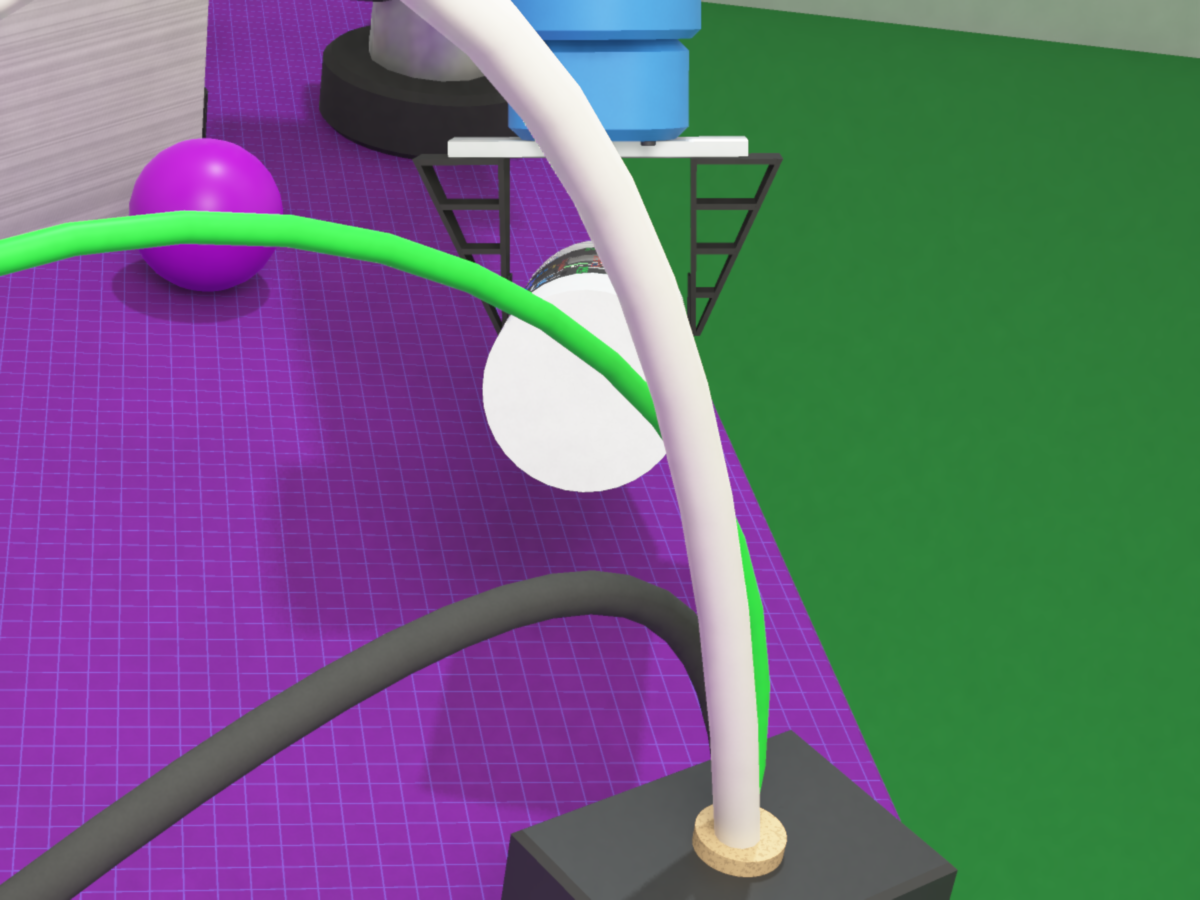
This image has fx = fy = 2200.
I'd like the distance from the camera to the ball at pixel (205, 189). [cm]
88.7

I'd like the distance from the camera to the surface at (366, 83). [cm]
107.0

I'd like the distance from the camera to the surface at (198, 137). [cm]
98.7

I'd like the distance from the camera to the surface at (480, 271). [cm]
43.9

